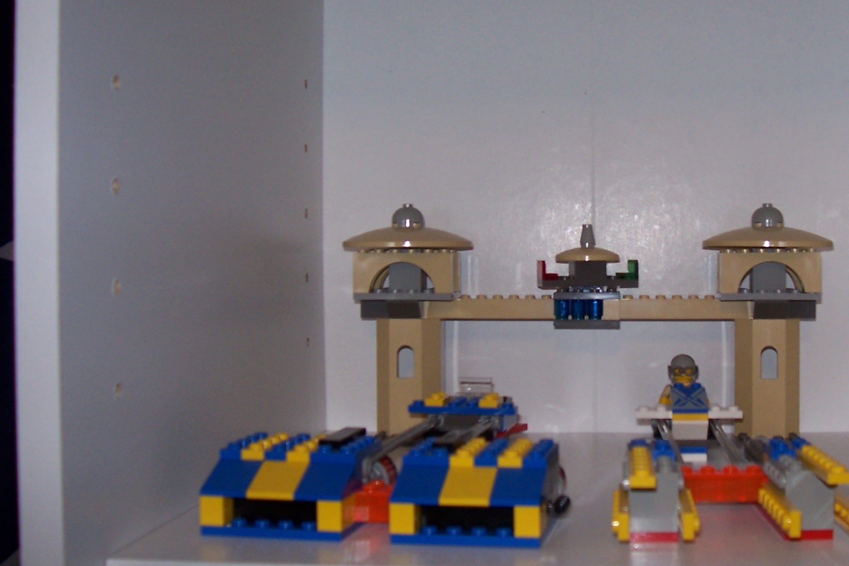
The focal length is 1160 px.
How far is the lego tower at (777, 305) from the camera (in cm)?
56.3
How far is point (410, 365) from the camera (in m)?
0.535
